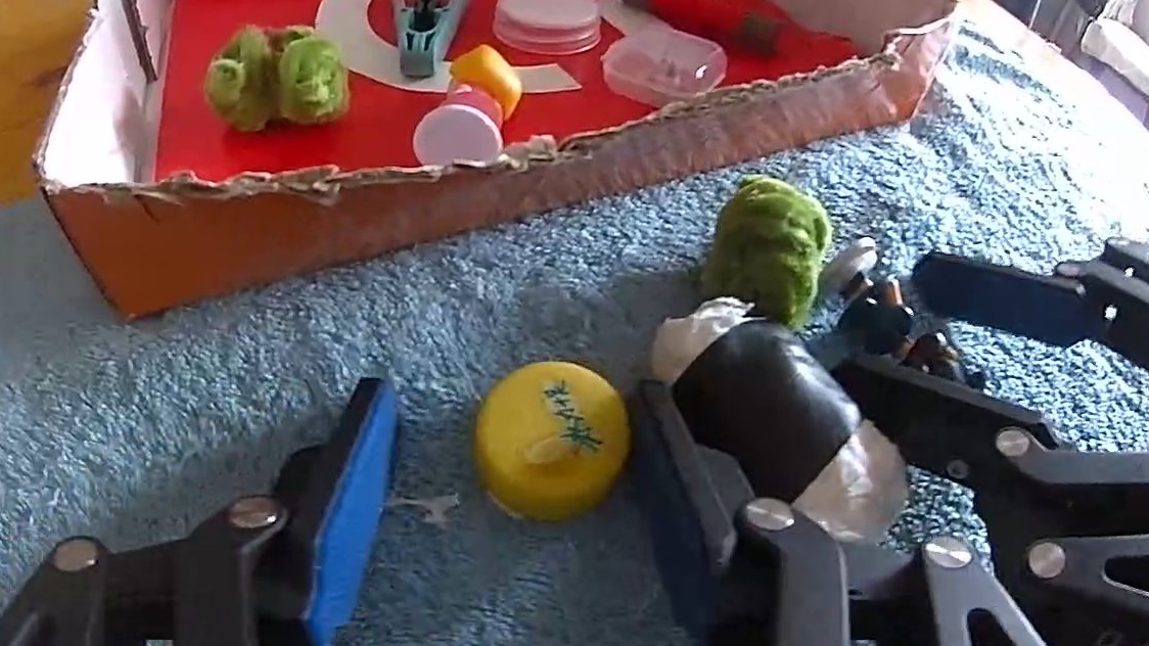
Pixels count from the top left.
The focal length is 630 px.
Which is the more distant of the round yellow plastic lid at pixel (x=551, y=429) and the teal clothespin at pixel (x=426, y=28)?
teal clothespin

